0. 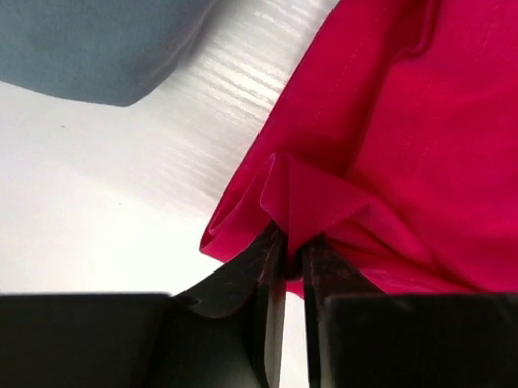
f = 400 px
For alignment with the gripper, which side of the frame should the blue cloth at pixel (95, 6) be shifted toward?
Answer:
right
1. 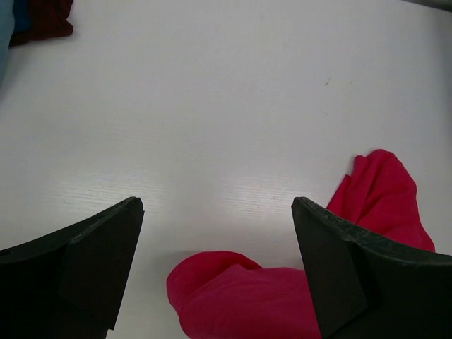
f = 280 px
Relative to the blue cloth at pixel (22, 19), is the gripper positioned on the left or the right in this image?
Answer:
right
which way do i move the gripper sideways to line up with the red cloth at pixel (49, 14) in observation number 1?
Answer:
left
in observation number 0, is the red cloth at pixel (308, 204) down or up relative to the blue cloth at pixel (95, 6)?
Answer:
down
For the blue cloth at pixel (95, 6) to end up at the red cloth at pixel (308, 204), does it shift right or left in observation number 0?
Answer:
right
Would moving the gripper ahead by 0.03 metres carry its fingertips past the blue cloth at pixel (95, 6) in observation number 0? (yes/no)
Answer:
yes
